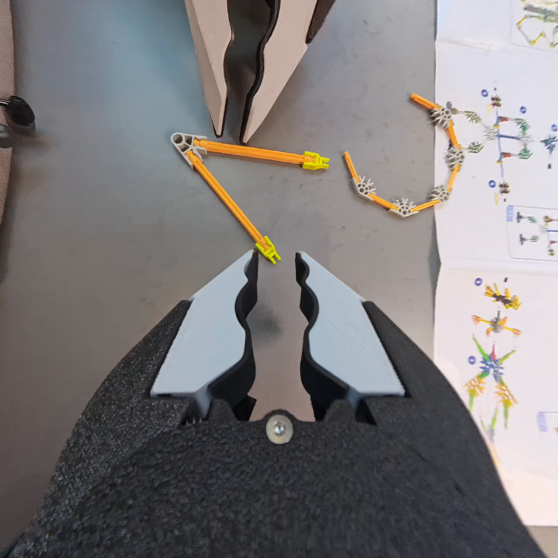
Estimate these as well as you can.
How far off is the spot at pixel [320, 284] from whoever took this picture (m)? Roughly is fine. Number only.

0.11

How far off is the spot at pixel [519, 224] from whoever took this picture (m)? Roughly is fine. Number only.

0.20

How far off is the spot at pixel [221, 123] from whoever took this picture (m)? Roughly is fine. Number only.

0.15

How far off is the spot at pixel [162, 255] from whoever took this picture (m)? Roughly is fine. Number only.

0.16

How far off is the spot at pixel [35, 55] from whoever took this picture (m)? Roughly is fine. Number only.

0.16

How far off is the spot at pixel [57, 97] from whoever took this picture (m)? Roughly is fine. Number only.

0.16

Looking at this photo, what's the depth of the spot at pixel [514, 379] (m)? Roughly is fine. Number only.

0.19

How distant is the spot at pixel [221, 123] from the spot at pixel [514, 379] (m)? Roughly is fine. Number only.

0.29

